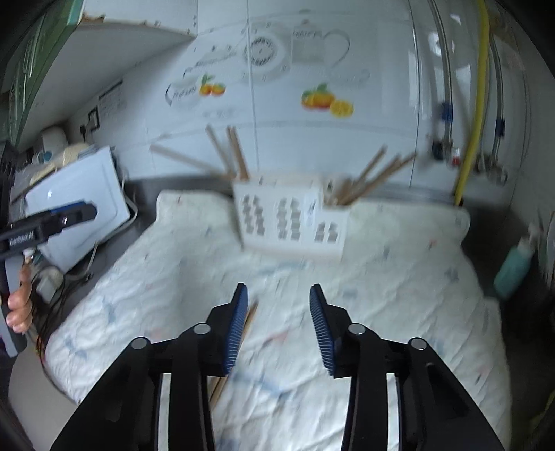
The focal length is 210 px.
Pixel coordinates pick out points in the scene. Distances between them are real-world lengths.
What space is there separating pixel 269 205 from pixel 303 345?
212 mm

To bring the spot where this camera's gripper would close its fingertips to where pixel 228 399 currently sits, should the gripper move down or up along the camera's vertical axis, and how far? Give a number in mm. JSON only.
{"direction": "down", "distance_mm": 148}

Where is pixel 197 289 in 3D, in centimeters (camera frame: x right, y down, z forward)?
(-13.1, 8.9, 33.0)

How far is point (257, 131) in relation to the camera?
0.408 meters

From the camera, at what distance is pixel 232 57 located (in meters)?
0.319

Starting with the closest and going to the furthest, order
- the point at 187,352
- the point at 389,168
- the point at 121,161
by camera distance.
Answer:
the point at 187,352
the point at 389,168
the point at 121,161

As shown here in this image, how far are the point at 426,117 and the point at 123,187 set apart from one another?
868mm

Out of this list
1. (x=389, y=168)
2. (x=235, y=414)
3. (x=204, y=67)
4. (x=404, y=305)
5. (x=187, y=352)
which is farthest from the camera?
(x=204, y=67)

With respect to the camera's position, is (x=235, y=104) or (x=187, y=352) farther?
(x=235, y=104)

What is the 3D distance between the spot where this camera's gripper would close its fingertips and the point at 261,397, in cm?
15.6

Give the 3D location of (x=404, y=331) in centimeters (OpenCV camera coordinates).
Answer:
(17.8, 13.2, 23.6)

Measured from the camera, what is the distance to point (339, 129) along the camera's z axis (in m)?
0.363

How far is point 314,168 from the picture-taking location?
0.423 metres

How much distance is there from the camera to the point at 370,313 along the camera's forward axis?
0.273 m

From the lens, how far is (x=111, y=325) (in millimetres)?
256

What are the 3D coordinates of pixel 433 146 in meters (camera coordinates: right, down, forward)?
(0.311, -0.178, 0.312)

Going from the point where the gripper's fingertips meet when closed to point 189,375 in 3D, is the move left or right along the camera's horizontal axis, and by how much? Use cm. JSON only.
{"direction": "left", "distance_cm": 2.8}

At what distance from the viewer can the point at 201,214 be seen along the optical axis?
0.512m

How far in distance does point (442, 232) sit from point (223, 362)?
1.605 feet

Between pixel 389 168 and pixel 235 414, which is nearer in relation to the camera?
pixel 235 414

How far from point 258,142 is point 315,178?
0.158 m

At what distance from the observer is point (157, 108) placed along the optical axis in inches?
16.48

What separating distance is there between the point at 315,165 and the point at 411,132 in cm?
21.5

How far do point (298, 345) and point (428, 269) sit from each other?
0.922 ft

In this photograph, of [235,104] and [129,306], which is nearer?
[129,306]

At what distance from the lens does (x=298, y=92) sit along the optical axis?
0.342 meters

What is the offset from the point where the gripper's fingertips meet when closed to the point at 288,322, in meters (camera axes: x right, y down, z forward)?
(0.015, 0.081, 0.147)
